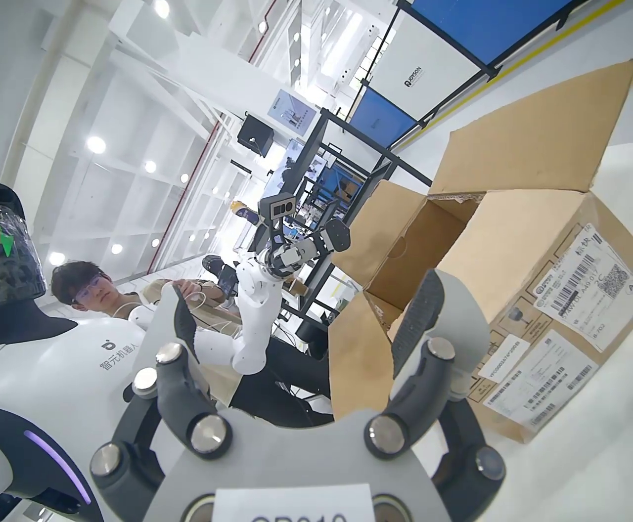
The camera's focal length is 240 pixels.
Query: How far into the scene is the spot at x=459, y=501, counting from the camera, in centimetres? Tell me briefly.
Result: Along the camera's viewing axis, the spot at x=459, y=501 is 5.8 cm out.
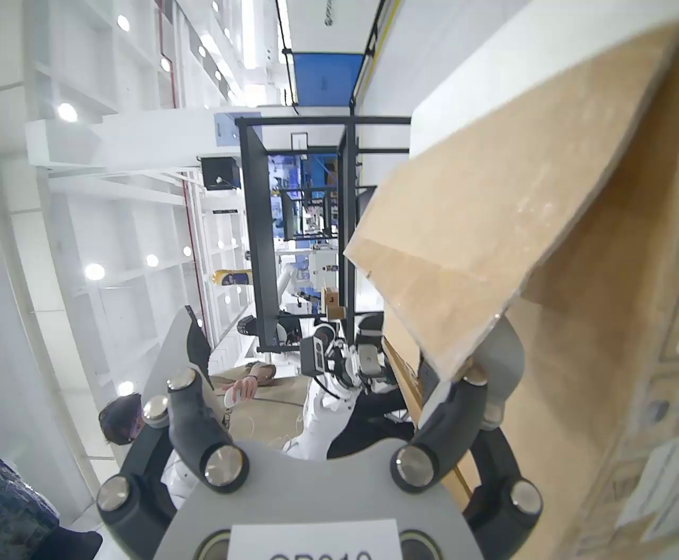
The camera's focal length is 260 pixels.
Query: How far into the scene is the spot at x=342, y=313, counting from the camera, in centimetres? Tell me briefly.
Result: Along the camera's viewing axis, the spot at x=342, y=313 is 109.2 cm out.
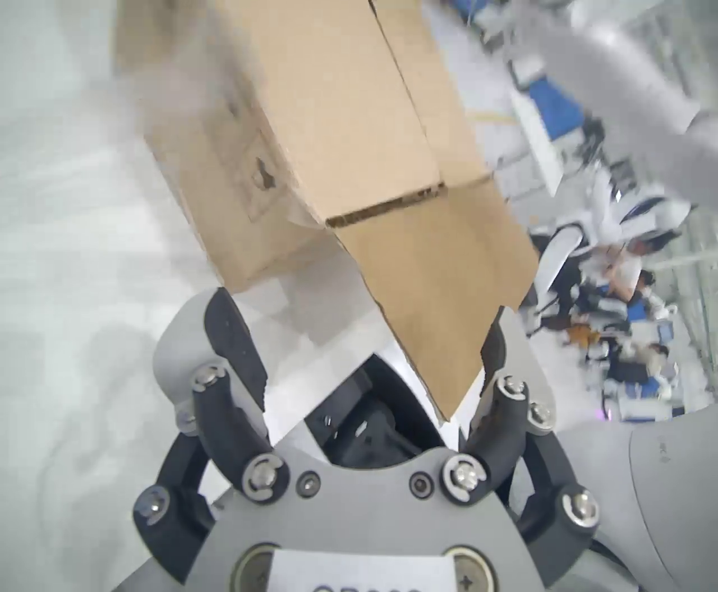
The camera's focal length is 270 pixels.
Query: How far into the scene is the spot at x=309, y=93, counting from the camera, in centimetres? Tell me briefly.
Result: Along the camera's viewing axis, the spot at x=309, y=93 is 13.8 cm out.
